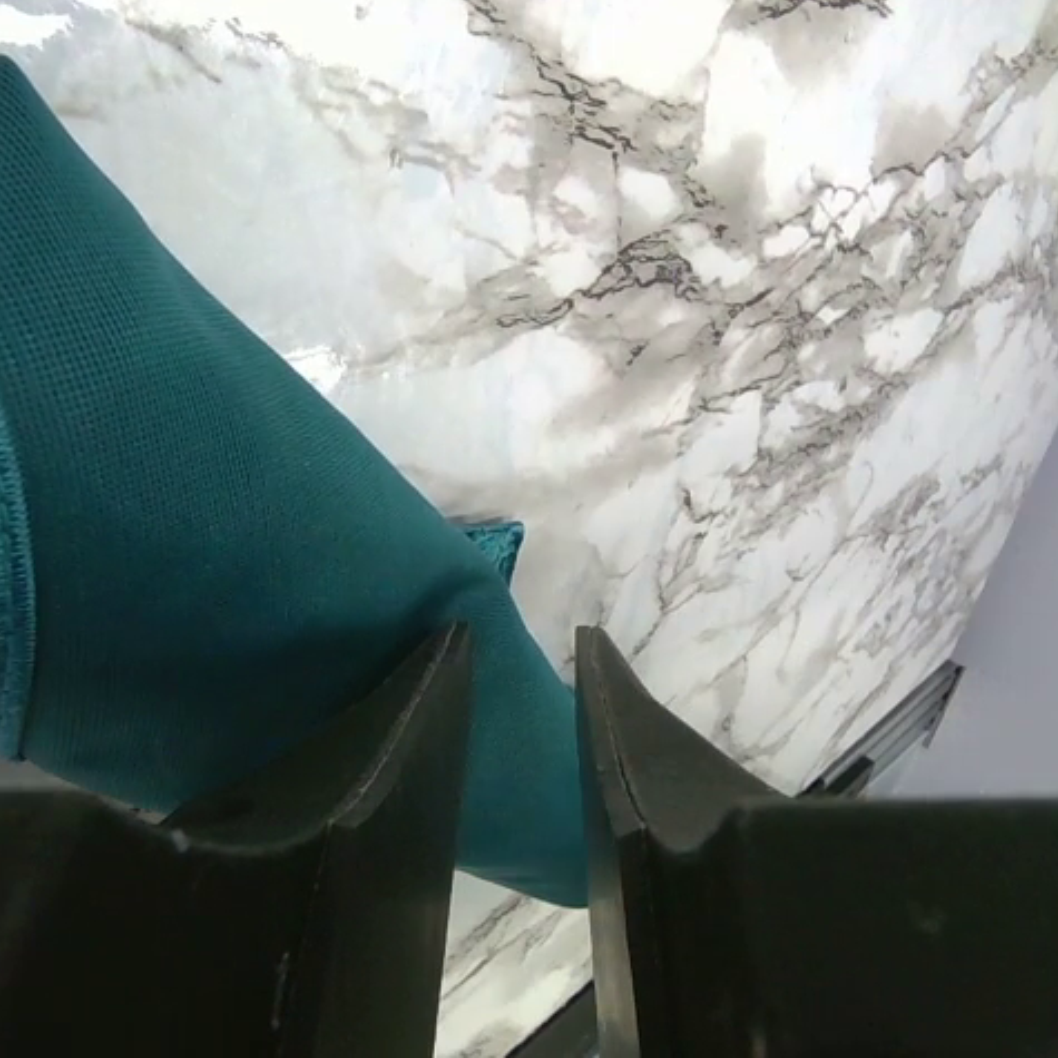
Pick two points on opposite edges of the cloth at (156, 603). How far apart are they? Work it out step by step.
True size ≈ 6.1 cm
Edges: (0, 754), (345, 422)
Apparent size = sqrt((345 - 0)^2 + (754 - 422)^2) = 479 px
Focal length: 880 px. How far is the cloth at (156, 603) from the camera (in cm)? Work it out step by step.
Distance = focal length * true size / apparent size = 880 * 6.1 / 479 = 11.2 cm
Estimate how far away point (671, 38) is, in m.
0.17
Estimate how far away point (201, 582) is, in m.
0.11
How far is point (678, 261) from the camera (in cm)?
19.8
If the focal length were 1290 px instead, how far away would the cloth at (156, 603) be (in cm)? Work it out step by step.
Distance = focal length * true size / apparent size = 1290 * 6.1 / 479 = 16.4 cm
